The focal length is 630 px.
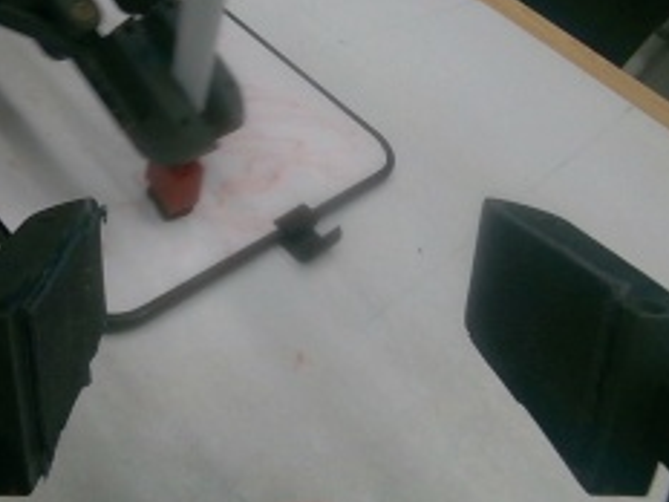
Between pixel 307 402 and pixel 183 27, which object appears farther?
pixel 307 402

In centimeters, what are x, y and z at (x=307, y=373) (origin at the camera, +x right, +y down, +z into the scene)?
(-0.9, 3.6, 18.8)

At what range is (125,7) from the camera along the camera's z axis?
6.60 inches

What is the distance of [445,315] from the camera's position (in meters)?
0.227

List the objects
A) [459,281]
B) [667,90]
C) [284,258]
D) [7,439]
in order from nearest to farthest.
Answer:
[7,439] < [284,258] < [459,281] < [667,90]

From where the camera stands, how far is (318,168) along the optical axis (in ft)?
0.812

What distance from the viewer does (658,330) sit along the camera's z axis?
0.075 metres

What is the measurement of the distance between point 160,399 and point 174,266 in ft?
0.141

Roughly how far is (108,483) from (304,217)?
11.1 centimetres

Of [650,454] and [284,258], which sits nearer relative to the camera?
[650,454]

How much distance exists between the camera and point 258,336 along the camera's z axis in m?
0.189

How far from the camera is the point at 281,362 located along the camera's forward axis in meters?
0.187

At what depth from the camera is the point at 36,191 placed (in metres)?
0.184

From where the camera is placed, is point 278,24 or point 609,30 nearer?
point 278,24

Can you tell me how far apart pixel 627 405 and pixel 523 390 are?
0.017 metres

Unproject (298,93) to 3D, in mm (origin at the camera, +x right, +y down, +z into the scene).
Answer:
(-17, -70, 276)

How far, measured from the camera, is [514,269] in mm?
95

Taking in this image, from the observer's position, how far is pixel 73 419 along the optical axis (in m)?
0.150

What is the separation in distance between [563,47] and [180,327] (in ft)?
1.349

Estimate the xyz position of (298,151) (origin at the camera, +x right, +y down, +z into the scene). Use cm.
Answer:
(-1.5, -4.0, 25.0)

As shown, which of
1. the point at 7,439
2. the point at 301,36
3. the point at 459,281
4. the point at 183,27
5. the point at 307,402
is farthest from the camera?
the point at 301,36

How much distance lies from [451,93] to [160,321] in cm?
21.7

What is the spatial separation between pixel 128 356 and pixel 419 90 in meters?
0.215
